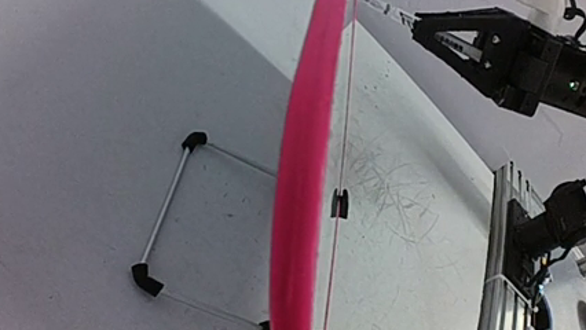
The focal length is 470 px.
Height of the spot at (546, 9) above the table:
0.280 m
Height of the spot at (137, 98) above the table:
0.000 m
